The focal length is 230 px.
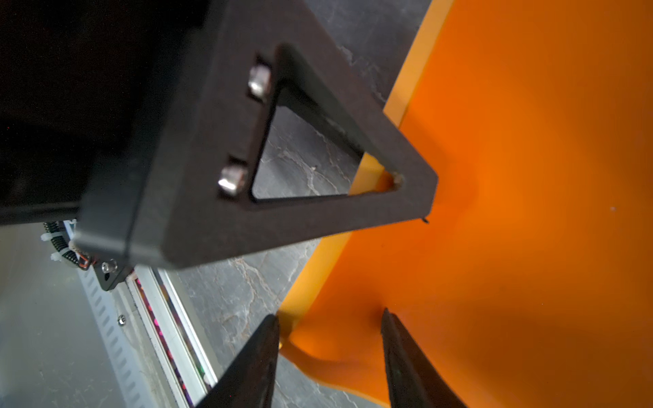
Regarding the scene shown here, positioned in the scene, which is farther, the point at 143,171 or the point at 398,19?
the point at 398,19

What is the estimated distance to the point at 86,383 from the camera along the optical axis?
0.25 m

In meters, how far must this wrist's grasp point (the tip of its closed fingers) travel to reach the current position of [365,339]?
0.02

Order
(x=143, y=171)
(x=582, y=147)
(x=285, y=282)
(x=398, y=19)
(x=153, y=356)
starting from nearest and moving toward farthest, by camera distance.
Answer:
(x=143, y=171) < (x=582, y=147) < (x=398, y=19) < (x=285, y=282) < (x=153, y=356)

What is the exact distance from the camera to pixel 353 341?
0.09 m

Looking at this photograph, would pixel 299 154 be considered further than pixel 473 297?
Yes

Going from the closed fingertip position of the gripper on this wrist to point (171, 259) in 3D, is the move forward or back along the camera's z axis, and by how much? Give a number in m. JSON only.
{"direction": "back", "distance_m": 0.049}

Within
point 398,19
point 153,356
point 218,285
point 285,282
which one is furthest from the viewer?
point 153,356

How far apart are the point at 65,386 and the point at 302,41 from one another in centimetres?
45.6

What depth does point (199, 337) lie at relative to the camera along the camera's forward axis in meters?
0.18

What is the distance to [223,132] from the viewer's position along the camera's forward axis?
0.157ft

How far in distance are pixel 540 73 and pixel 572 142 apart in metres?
0.03

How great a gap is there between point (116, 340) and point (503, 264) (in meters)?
0.33

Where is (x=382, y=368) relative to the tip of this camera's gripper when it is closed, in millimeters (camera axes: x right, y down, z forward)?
(24, 19, 4)

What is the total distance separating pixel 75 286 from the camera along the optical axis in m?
0.26

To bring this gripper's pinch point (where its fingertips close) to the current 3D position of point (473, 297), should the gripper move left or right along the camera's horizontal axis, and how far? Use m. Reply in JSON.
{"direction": "right", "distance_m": 0.061}

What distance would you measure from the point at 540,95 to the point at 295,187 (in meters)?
0.12

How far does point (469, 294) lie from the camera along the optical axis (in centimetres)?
9.5

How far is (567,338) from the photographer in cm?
8.7

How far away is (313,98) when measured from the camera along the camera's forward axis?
0.219 ft

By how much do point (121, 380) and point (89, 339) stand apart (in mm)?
65

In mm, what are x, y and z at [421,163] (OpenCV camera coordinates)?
(30, -10, 75)

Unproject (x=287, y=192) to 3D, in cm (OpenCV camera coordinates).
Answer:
(-2.6, -0.3, 14.4)

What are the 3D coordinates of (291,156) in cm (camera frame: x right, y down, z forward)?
(-2.3, -2.3, 14.2)

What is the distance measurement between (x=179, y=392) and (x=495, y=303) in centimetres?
24.8

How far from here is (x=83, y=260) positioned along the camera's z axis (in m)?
0.24
